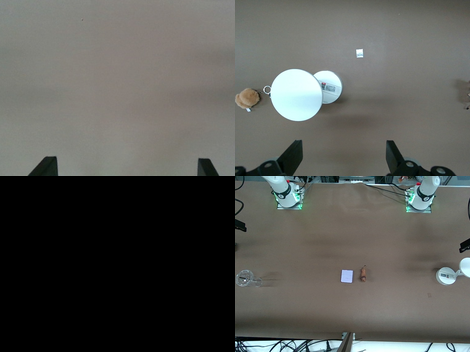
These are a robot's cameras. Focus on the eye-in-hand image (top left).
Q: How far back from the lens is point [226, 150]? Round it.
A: 0.61 m
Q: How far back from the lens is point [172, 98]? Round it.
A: 0.56 m
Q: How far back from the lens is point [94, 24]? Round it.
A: 0.51 m
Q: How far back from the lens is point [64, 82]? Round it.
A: 0.57 m
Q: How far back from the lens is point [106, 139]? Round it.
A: 0.63 m
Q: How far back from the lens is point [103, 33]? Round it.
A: 0.52 m
